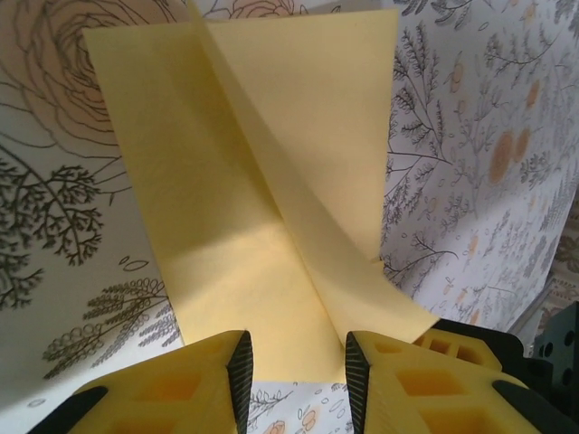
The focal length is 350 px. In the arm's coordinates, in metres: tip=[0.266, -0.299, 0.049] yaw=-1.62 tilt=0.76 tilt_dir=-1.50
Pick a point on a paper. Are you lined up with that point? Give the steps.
Paper: at (232, 257)
Spot straight below the gripper: (229, 295)
Offset right in the image ≈ 0.002 m
Offset up in the image ≈ 0.014 m
Image right, in the arm's axes = (cos(yaw), sin(yaw)) = (cos(-1.62), sin(-1.62)) = (-0.049, -0.999)
Image up, in the arm's axes = (-sin(yaw), cos(yaw)) = (0.999, -0.049)
Move = offset right × image right + offset up × image up = 0.002 × (-0.049, -0.999) + 0.014 × (0.999, -0.049) = (0.014, -0.003) m
Goal = tip + move = (0.266, -0.299) + (0.014, -0.003) = (0.280, -0.302) m
Length of the move = √(0.014² + (-0.003)²) = 0.014 m
Lined up (within 0.02 m)? 0.014 < 0.02, so yes
